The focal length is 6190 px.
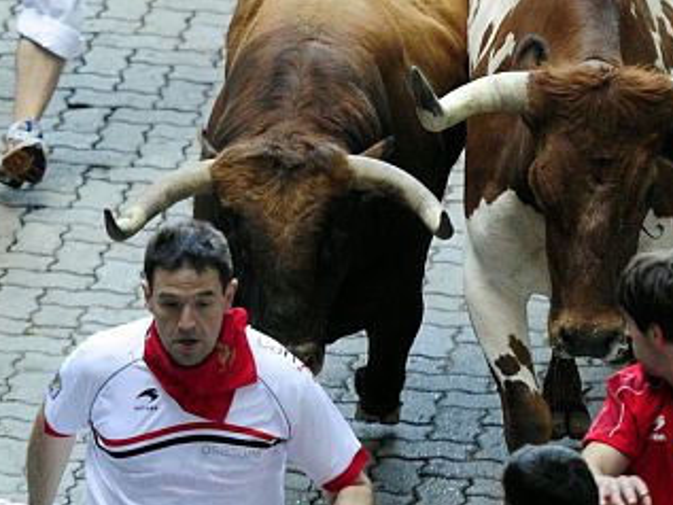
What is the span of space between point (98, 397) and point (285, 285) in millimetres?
3979

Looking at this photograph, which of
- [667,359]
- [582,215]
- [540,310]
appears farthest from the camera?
[540,310]

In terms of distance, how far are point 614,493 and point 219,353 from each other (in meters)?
1.31

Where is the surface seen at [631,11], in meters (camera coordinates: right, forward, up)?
(0.99, 20.69, 0.81)

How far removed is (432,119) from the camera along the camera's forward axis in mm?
19567

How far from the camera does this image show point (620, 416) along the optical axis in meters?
15.0

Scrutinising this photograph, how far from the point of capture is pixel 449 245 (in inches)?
953

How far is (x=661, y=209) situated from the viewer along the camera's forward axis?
19928mm

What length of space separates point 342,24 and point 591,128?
7.22 feet

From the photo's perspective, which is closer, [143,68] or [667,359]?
[667,359]

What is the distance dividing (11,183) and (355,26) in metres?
3.60

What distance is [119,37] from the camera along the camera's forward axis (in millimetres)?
26840

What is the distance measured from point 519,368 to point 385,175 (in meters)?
0.97

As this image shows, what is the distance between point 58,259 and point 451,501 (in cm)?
309

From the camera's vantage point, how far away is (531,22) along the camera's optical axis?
68.0ft

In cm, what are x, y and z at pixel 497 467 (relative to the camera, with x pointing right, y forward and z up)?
(56, 2139, -75)

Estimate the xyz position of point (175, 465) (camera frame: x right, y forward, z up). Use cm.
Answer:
(-40, 1522, -53)

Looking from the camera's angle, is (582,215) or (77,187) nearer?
(582,215)

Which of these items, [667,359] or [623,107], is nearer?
[667,359]

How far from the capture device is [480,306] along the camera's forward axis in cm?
2028

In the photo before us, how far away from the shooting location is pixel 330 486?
1565cm

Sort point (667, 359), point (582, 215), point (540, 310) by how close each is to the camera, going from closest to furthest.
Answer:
point (667, 359)
point (582, 215)
point (540, 310)

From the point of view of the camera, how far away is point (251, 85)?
20510mm
